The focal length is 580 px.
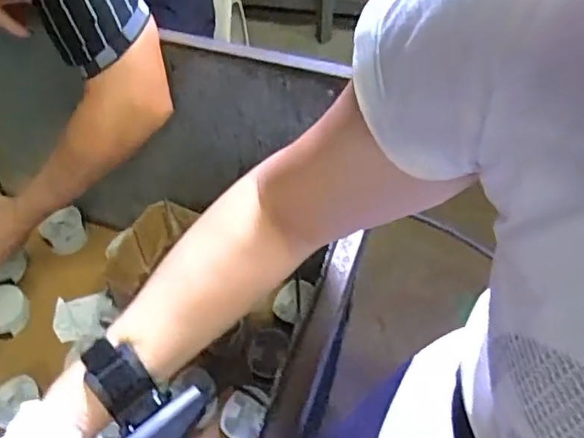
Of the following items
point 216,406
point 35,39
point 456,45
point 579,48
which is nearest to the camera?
point 579,48

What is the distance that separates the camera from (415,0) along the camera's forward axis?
0.231 metres

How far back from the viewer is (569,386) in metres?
0.229

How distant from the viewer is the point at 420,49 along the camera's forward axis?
8.81 inches

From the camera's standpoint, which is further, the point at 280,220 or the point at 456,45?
the point at 280,220

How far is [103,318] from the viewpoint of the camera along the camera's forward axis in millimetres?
916

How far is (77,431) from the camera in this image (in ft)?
1.256

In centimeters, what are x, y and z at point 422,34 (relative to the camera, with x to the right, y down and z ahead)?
(4.9, -7.0, 22.2)

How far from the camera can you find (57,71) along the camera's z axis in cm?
76.0

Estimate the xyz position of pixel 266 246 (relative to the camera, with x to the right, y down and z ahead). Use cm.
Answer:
(-1.9, 1.9, 41.3)

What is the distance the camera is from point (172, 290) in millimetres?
401

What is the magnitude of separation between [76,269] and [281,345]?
0.390m

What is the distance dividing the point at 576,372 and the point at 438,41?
0.435 ft

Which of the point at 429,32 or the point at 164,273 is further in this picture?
the point at 164,273

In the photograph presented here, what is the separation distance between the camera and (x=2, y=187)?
106.1cm

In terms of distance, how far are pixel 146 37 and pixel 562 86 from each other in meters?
0.548

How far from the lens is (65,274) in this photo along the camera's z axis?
3.277 ft

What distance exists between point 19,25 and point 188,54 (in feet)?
0.752

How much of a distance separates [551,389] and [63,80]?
72.5cm

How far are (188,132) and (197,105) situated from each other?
56mm

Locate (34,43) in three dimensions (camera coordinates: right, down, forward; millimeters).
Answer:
(-339, -231, 734)

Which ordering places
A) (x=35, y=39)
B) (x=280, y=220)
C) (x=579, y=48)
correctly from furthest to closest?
(x=35, y=39), (x=280, y=220), (x=579, y=48)

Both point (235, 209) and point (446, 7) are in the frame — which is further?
point (235, 209)
